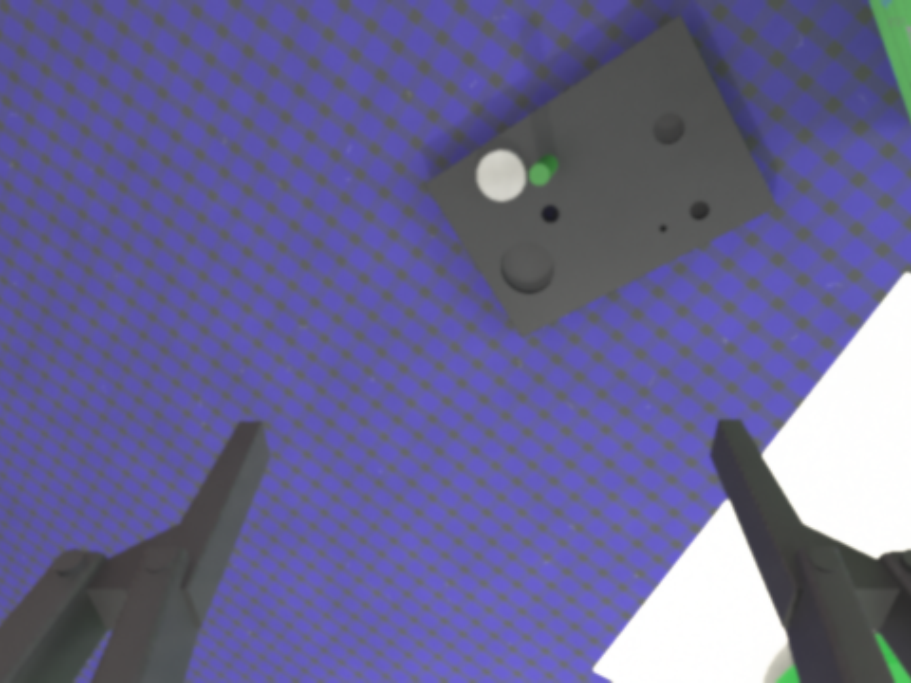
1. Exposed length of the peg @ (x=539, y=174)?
3.8 cm
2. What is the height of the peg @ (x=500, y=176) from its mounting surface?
0.6 cm
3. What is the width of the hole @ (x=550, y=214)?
1.1 cm
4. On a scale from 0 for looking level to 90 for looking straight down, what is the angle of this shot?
63 degrees
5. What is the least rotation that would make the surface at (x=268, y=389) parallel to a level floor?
0 degrees
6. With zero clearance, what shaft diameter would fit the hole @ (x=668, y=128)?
1.7 cm
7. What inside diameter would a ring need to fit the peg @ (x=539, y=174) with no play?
1.1 cm
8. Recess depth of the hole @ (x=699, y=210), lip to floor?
0.9 cm
